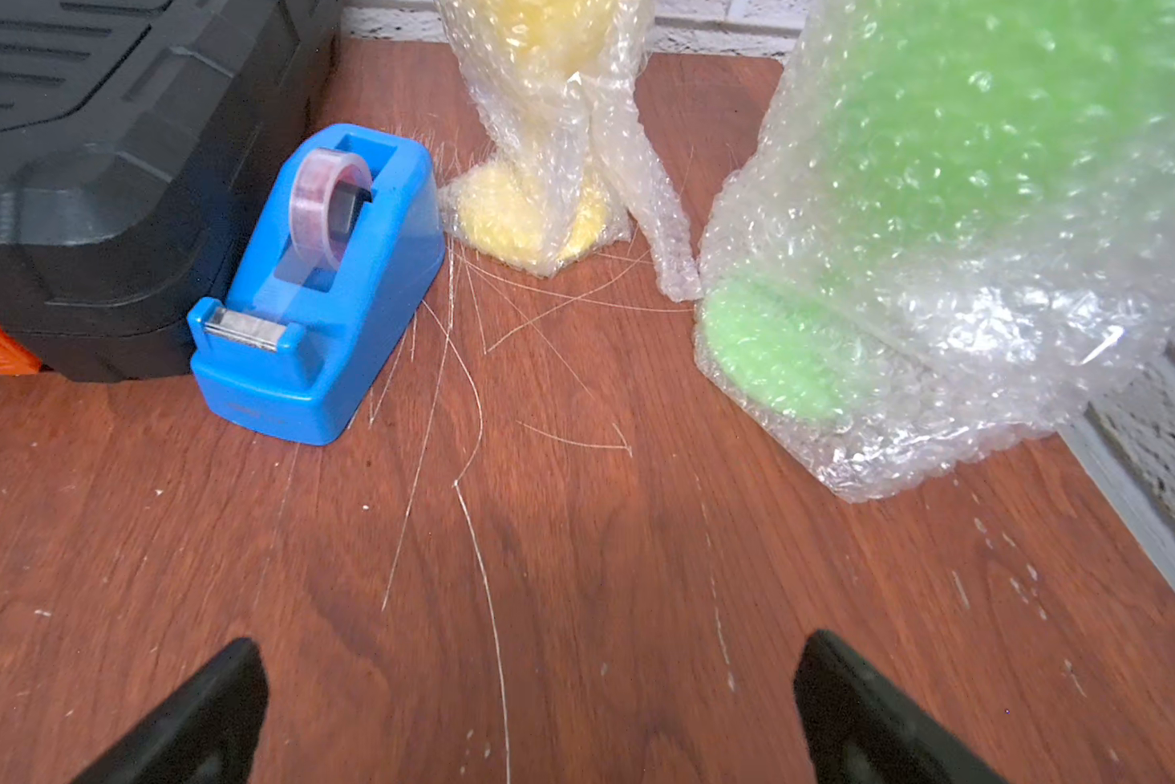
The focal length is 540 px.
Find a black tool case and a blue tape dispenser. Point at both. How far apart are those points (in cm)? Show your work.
Black tool case: pixel (66, 54), depth ≈ 18.8 cm
Blue tape dispenser: pixel (344, 255), depth ≈ 19.3 cm
Difference across the image ≈ 11.6 cm
Depth difference = 19.3 − 18.8 = 0.5 cm
Distance = √(difference across the image² + depth difference²) = √(11.6² + 0.5²) = 11.6 cm
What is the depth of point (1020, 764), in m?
0.153
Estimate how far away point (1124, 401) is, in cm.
21.6
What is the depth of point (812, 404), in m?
0.193
